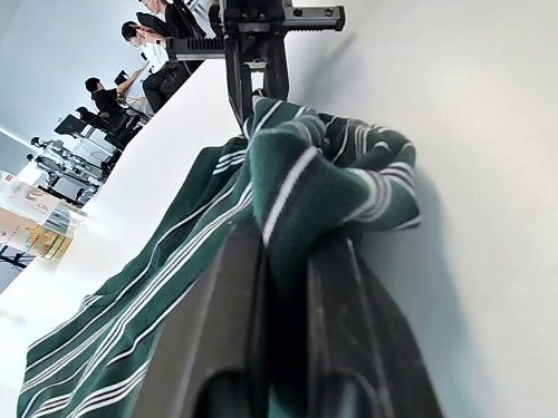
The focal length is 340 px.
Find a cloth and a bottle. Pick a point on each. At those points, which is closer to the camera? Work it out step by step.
Cloth: at (306, 172), depth ~ 7.2 cm
Bottle: at (28, 202), depth ~ 63.7 cm
Comparison: 7.2 < 63.7
Closer to the camera: cloth
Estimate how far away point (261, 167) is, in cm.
7.8
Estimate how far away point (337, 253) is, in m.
0.07
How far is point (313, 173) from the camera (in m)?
0.07
